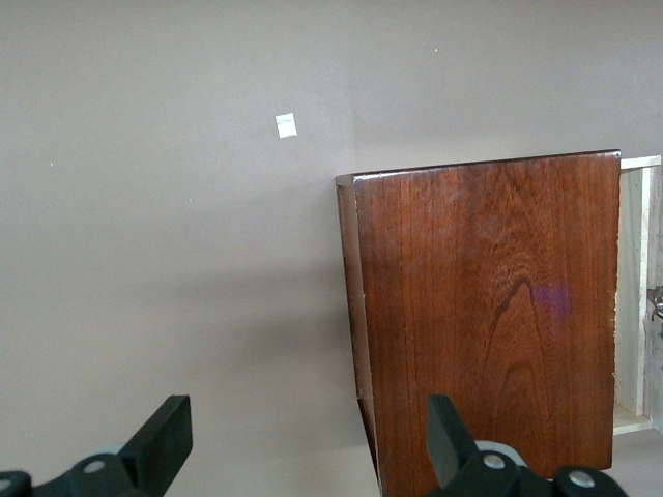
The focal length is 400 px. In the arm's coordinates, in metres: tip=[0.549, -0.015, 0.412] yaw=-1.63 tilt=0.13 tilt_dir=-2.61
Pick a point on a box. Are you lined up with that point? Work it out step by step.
Box: pixel (486, 312)
Spot straight below the gripper: (306, 241)
Offset right in the image ≈ 0.172 m
Offset up in the image ≈ -0.042 m
Image right, in the arm's axes = (cos(yaw), sin(yaw)) = (cos(-1.63), sin(-1.63)) = (-0.059, -0.998)
Image up, in the arm's axes = (-sin(yaw), cos(yaw)) = (0.998, -0.059)
Move = offset right · image right + offset up · image up = 0.172 · (-0.059, -0.998) + (-0.042) · (0.998, -0.059) = (-0.052, -0.169) m
Target = tip + move = (0.549, -0.015) + (-0.052, -0.169) = (0.497, -0.184) m
Distance to move = √((-0.052)² + (-0.169)²) = 0.177 m
Lined up (within 0.02 m)? 0.177 ≥ 0.02, so no
